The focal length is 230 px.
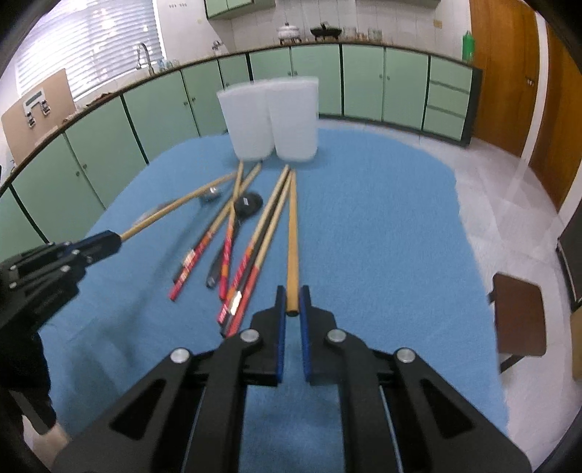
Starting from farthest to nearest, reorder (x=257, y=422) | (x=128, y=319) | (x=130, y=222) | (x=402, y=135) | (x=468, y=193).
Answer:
(x=402, y=135)
(x=468, y=193)
(x=130, y=222)
(x=128, y=319)
(x=257, y=422)

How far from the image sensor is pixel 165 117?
1227 mm

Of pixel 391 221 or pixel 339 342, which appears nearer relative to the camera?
pixel 339 342

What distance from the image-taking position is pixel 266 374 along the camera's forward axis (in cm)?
6.0

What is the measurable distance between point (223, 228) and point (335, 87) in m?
1.96

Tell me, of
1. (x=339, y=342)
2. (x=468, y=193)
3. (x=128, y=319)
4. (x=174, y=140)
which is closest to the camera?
(x=339, y=342)

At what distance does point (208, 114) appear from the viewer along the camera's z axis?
1568 millimetres

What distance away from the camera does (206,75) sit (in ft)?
4.53

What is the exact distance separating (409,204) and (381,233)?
6.9 centimetres

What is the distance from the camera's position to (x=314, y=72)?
5.249ft

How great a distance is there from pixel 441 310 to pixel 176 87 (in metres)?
1.80

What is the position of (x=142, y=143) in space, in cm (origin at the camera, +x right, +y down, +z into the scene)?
(-99.1, -62.0, 116.1)

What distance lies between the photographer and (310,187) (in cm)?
29.1

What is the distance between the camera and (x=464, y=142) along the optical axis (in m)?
1.39

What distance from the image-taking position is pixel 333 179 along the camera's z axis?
11.78 inches

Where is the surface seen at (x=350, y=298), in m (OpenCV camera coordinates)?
(0.051, 0.053, 0.181)

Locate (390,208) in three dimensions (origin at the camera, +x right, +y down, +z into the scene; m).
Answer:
(0.120, -0.034, 0.251)

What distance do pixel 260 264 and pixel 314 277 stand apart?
0.172 feet

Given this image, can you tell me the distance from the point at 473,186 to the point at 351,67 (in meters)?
1.33

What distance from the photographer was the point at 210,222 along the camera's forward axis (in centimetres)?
25.8

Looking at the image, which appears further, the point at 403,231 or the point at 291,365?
the point at 403,231

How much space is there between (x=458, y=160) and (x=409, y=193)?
5.257ft

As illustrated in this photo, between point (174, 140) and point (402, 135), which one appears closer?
point (174, 140)
